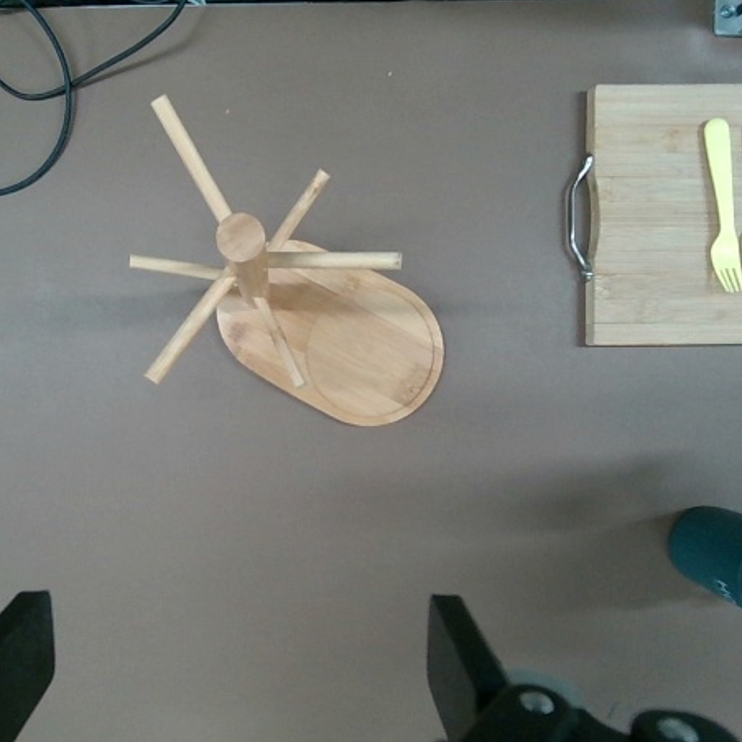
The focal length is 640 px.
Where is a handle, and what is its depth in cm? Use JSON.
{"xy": [714, 132], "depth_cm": 57.8}
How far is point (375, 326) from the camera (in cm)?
59.5
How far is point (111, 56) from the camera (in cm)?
59.1
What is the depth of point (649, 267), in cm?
58.9
